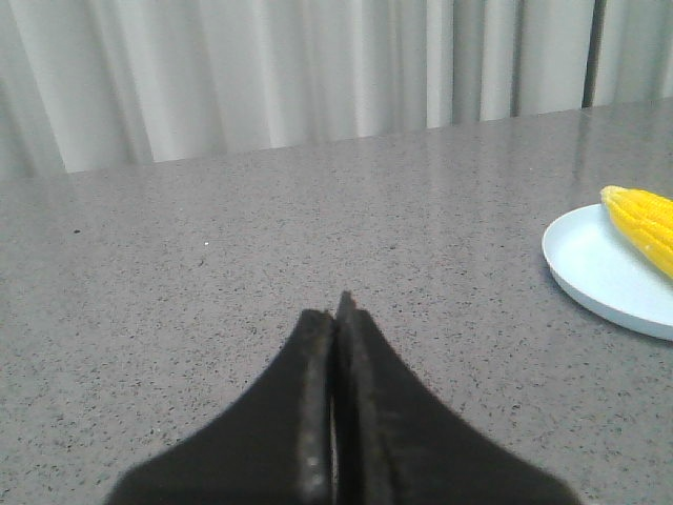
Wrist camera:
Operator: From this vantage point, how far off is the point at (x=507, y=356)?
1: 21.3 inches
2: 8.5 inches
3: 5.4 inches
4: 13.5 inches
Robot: 4: 13.5 inches
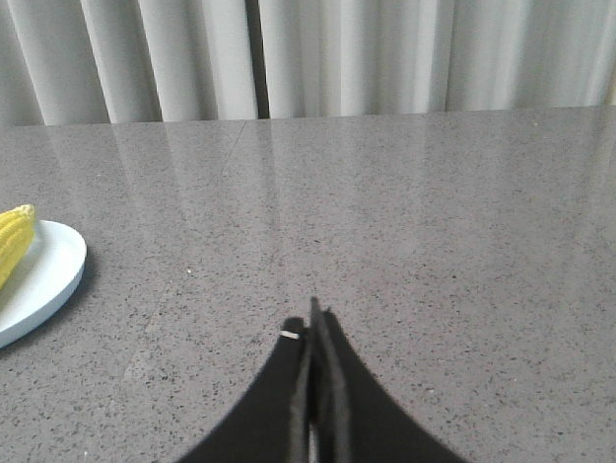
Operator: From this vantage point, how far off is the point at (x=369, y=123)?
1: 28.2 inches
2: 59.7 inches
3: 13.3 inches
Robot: 1: 28.2 inches
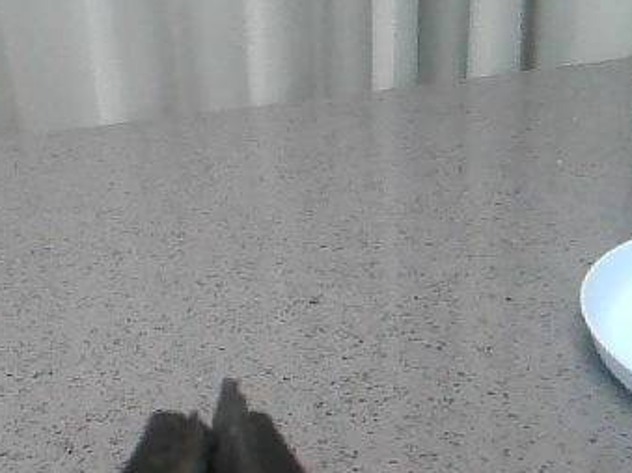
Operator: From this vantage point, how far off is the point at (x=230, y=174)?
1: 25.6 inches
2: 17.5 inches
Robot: 1: 25.6 inches
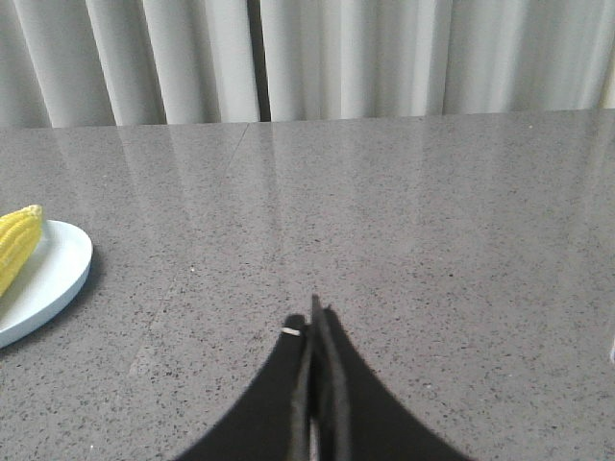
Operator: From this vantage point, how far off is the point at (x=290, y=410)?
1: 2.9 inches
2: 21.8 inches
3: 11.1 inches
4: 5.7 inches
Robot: 1: 2.9 inches
